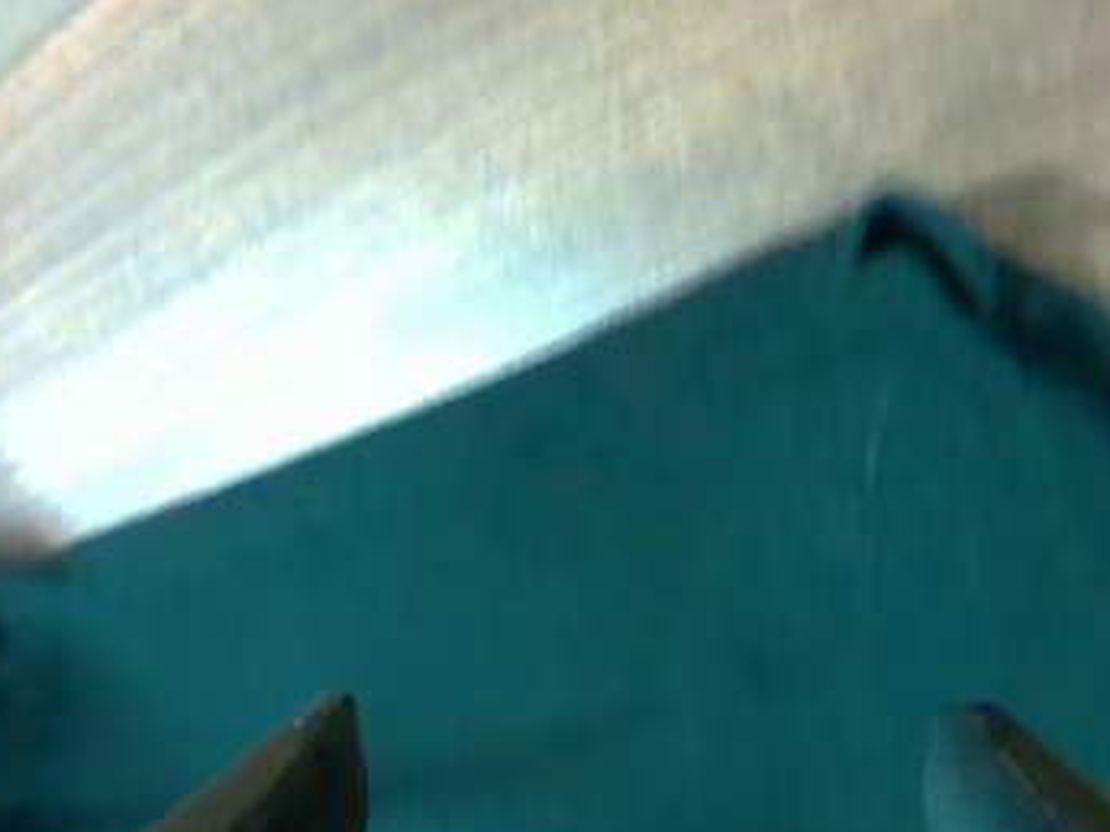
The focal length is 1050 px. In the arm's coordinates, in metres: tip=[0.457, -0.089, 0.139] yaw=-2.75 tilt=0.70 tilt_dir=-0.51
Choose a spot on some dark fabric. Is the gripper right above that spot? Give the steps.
Dark fabric: at (792, 524)
Spot straight below the gripper: (991, 588)
Offset right in the image ≈ -0.047 m
Offset up in the image ≈ 0.012 m
Image right, in the arm's axes = (cos(yaw), sin(yaw)) = (cos(-2.75), sin(-2.75)) = (-0.924, -0.382)
Image up, in the arm's axes = (-sin(yaw), cos(yaw)) = (0.382, -0.924)
Move = offset right × image right + offset up × image up = -0.047 × (-0.924, -0.382) + 0.012 × (0.382, -0.924) = (0.048, 0.007) m
Target = tip + move = (0.457, -0.089) + (0.048, 0.007) = (0.505, -0.082) m
Distance to move = √(0.048² + 0.007²) = 0.049 m
Lined up (within 0.02 m)? 0.049 ≥ 0.02, so no
